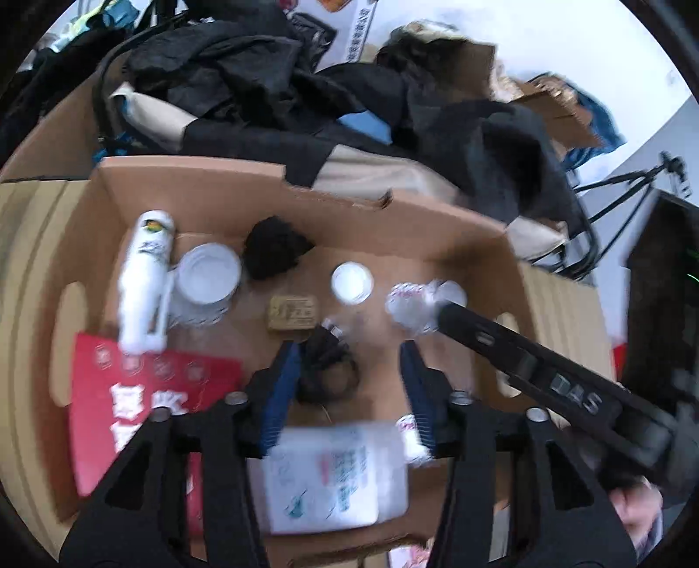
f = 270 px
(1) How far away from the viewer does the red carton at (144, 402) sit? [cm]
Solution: 9.4 cm, roughly.
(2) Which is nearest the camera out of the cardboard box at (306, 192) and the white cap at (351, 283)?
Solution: It's the cardboard box.
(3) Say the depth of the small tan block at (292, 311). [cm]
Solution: It's 16.8 cm away.
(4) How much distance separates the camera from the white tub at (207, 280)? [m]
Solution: Its depth is about 0.148 m.
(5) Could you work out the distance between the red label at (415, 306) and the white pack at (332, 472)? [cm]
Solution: About 14.5 cm apart.
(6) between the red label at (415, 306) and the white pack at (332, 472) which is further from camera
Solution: The red label is more distant.
